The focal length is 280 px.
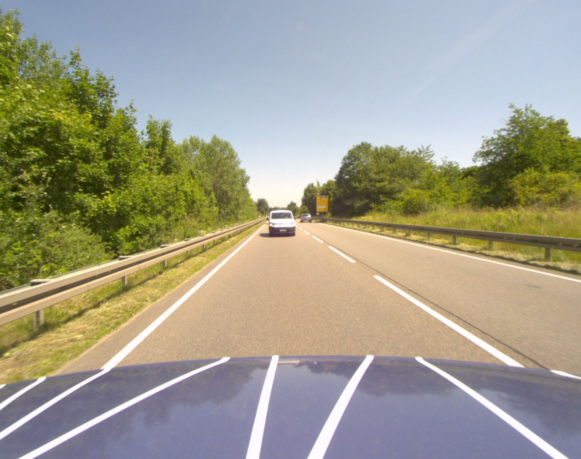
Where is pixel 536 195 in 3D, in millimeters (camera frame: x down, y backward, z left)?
(-2229, -19136, -15994)

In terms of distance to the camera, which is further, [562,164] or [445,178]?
[445,178]

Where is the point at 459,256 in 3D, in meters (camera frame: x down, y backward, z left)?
(0.89, -9.91, -5.73)

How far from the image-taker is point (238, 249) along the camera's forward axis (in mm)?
12885

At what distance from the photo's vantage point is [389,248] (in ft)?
39.5

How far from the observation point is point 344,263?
887 centimetres

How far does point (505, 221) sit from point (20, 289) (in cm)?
1717

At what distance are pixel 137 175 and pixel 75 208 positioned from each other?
3.10 m

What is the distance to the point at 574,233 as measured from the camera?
10.1 metres

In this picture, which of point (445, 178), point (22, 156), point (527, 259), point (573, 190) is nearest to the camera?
point (22, 156)

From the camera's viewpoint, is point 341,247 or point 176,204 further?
point 176,204

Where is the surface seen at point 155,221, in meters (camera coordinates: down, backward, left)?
(-0.36, -12.36, 6.15)

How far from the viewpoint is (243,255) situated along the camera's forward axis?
11346 mm

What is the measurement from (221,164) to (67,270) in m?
35.3

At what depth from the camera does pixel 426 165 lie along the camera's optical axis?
117ft

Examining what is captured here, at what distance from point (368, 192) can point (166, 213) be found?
35218 millimetres

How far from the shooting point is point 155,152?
536 inches

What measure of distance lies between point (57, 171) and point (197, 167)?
31.1m

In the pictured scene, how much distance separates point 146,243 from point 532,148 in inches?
1062

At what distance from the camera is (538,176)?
20.0 metres

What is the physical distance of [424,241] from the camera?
1402 centimetres

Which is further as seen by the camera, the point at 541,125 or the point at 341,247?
the point at 541,125

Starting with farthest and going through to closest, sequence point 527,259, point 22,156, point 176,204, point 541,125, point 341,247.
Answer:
point 541,125 → point 176,204 → point 341,247 → point 527,259 → point 22,156
